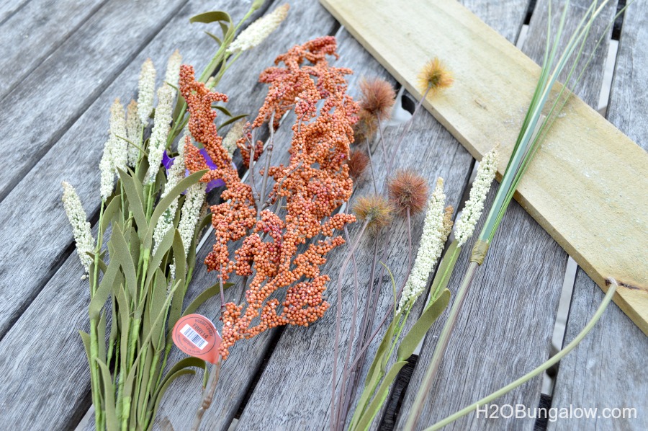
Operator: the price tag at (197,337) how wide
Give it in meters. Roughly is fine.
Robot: 0.05 m
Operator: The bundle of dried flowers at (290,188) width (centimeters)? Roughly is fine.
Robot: 15 cm
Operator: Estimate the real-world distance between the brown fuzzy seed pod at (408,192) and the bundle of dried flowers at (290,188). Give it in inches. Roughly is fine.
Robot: 5 in
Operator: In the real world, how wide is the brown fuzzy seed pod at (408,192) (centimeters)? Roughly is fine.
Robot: 4 cm
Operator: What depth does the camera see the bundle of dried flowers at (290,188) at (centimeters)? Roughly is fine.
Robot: 68 cm
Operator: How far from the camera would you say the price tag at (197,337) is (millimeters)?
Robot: 632 mm
